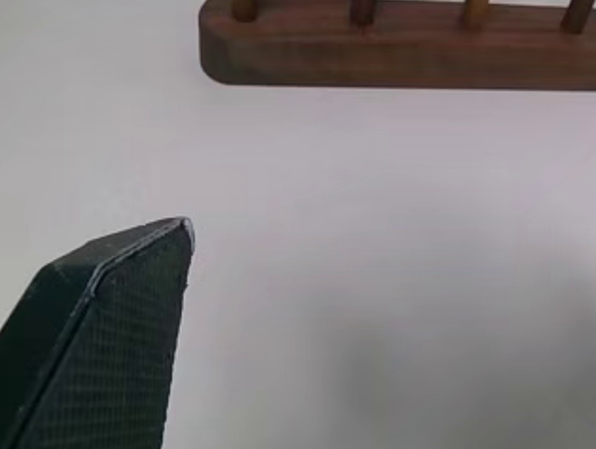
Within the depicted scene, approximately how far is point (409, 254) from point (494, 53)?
78 millimetres

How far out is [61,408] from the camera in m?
0.068

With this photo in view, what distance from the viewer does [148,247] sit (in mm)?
90

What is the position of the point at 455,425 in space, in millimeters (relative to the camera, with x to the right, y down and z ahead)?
(34, 44, 162)

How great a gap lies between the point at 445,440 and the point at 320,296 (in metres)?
0.044

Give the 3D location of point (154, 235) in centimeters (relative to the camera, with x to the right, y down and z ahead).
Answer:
(-1.7, 0.1, 9.4)

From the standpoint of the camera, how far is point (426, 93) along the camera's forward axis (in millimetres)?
231

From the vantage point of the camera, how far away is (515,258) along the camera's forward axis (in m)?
0.189

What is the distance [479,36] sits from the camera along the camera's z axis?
225 mm

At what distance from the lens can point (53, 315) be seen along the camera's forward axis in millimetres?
73

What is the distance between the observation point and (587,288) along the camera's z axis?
0.182 metres

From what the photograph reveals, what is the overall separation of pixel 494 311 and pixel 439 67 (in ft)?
0.280

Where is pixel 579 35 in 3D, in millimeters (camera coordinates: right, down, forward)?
(91, -61, 230)

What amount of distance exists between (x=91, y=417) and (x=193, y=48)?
0.587 feet

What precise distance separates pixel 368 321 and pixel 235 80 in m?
0.089

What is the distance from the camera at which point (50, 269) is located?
7.9 centimetres

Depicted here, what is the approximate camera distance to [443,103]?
0.750 ft
